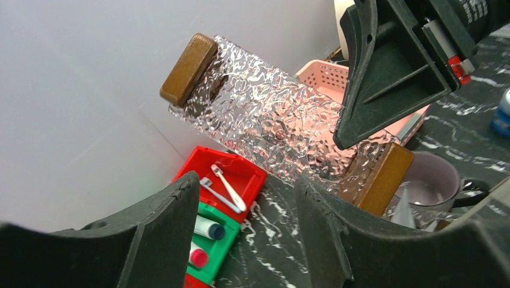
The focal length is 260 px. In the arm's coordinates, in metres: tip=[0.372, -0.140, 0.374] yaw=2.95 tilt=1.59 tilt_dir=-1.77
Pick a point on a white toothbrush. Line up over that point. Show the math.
White toothbrush: pixel (236, 198)
Where the gripper would land: below the picture
Error right in the picture ≈ -0.145 m
Error up in the picture ≈ 0.178 m
Picture right, in the arm's axes = (cos(yaw), sin(yaw)) = (cos(2.95), sin(2.95)) = (-0.982, 0.190)
Picture up, in the arm's axes = (-sin(yaw), cos(yaw)) = (-0.190, -0.982)
Move = error right · picture right + error up · picture up = -0.145 · (-0.982, 0.190) + 0.178 · (-0.190, -0.982) = (0.109, -0.202) m
New position = tip + move = (0.372, -0.140) + (0.109, -0.202) = (0.481, -0.342) m
Distance to move = √(0.109² + (-0.202)²) = 0.230 m
Lined up already (within 0.02 m)? 0.230 ≥ 0.02, so no
